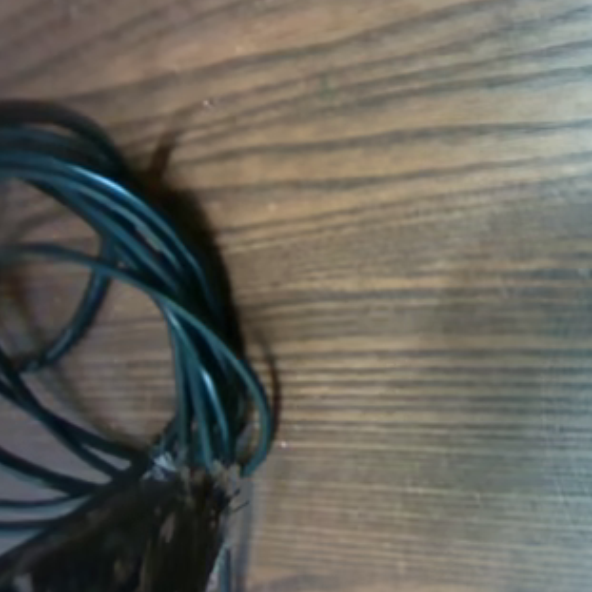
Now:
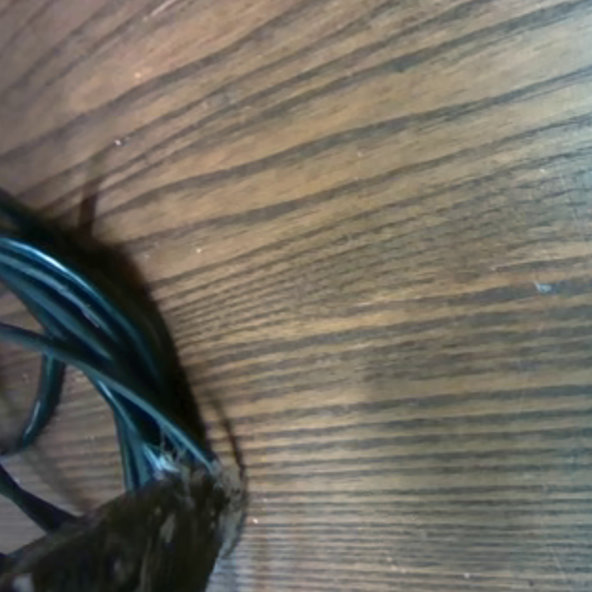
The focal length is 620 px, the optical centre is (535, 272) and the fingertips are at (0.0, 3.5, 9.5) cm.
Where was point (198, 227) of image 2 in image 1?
[276, 187]
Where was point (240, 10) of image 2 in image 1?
[353, 13]
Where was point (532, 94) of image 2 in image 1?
out of view
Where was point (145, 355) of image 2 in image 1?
[206, 291]
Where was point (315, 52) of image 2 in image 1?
[417, 59]
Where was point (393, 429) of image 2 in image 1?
[432, 373]
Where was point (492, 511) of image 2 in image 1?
[509, 444]
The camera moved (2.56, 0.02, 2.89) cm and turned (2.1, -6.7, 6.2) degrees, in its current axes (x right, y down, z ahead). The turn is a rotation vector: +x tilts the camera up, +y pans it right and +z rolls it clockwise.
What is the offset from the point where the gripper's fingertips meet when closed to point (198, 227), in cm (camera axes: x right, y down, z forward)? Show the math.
Match in image 1: (276, 187)
Lens distortion: small
With the camera's turn undone = (276, 187) rotated by (-2.1, 6.7, -6.2) degrees = (352, 236)
Shift in x = 352 - 198 = 154 px
Pixels from centre = 352 - 535 = -183 px
Depth = (focal length × move right - pixels from centre × move ahead) / shift = (620 × 2.56 - (-183) × 2.89) / 154 = (1587.2 - (-528.87)) / 154 = 2116.07 / 154 = 13.7 cm
Right of the camera = (x - centre x) × depth / focal length = (198 - 535) × 13.7 / 620 = -7.4 cm
Down from the camera = (y - centre y) × depth / focal length = (227 - 272) × 13.7 / 620 = -1.0 cm
Offset = (right, down, depth) - fingertips = (-7.4, -1.0, 13.7) - (0.0, 3.5, 9.5) = (-7.4, -4.5, 4.2) cm
Would the fingertips close on that exact spot? no
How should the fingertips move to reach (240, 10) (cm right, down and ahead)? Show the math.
Match in image 1: (353, 13)
Lens distortion: small
With the camera's turn undone = (353, 13) rotated by (-2.1, 6.7, -6.2) degrees = (407, 63)
Shift in x = 407 - 240 = 167 px
Pixels from centre = 407 - 535 = -128 px
Depth = (focal length × move right - pixels from centre × move ahead) / shift = (620 × 2.56 - (-128) × 2.89) / 167 = (1587.2 - (-369.92)) / 167 = 1957.12 / 167 = 11.7 cm
Right of the camera = (x - centre x) × depth / focal length = (240 - 535) × 11.7 / 620 = -5.6 cm
Down from the camera = (y - centre y) × depth / focal length = (10 - 272) × 11.7 / 620 = -4.9 cm
Offset = (right, down, depth) - fingertips = (-5.6, -4.9, 11.7) - (0.0, 3.5, 9.5) = (-5.6, -8.4, 2.2) cm
Would the fingertips close on that exact spot? no
